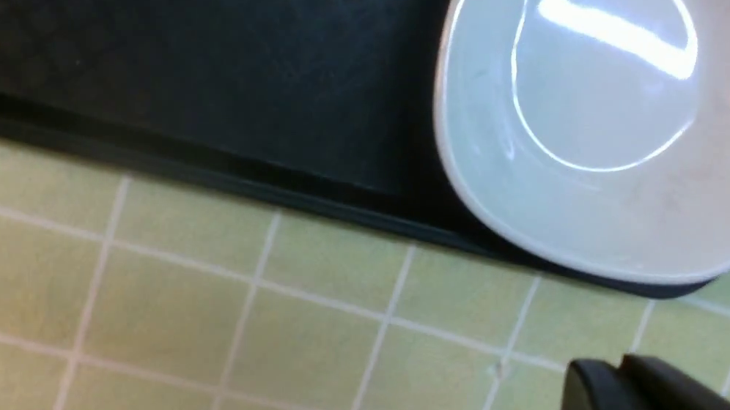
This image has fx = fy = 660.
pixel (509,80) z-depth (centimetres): 20.9
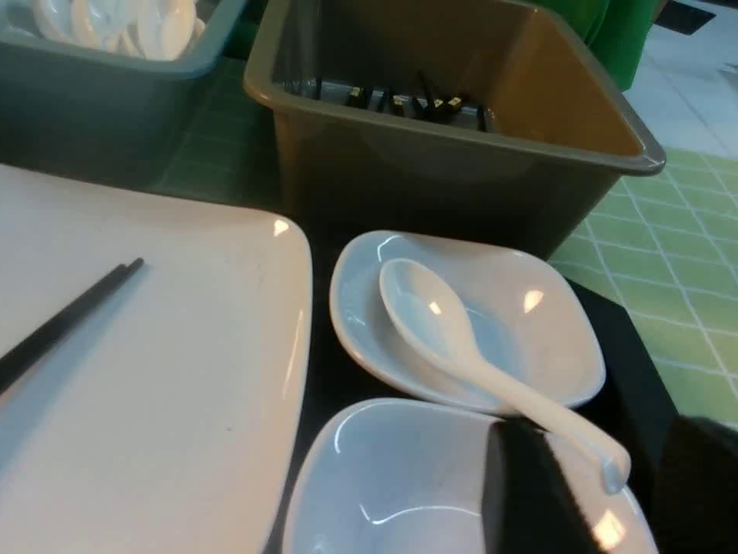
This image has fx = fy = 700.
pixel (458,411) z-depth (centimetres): 27.6
